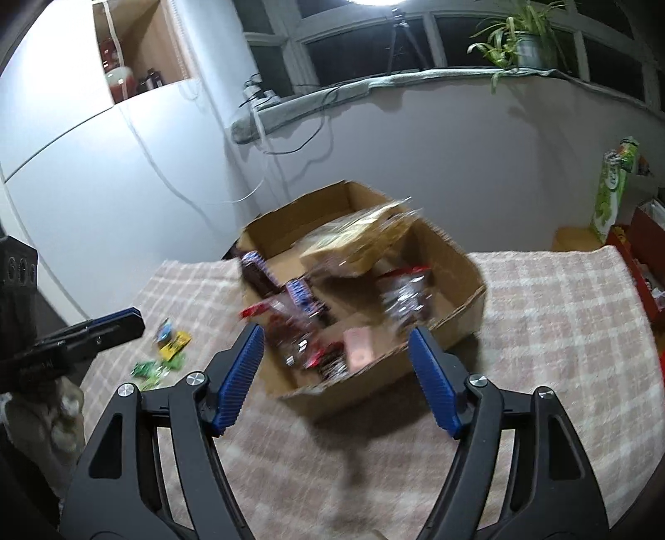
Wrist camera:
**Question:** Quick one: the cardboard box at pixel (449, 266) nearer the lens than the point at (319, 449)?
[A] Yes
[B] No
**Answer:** B

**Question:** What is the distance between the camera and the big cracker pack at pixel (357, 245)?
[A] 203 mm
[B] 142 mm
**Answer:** A

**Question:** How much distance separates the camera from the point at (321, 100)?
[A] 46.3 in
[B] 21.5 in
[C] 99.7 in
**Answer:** B

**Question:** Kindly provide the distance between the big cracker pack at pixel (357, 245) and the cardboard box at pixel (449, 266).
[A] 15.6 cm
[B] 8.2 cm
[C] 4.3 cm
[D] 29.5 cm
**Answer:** B

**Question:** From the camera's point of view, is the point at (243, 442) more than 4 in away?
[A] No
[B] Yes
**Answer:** B

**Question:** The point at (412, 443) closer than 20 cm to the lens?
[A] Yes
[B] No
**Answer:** A

